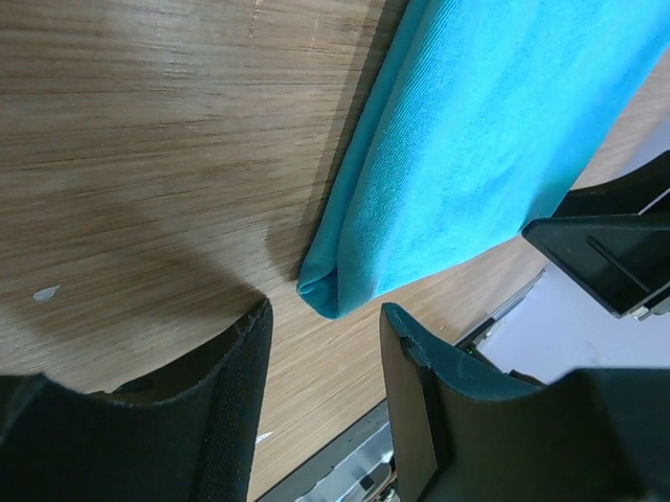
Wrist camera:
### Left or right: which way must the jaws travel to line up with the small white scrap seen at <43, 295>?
left

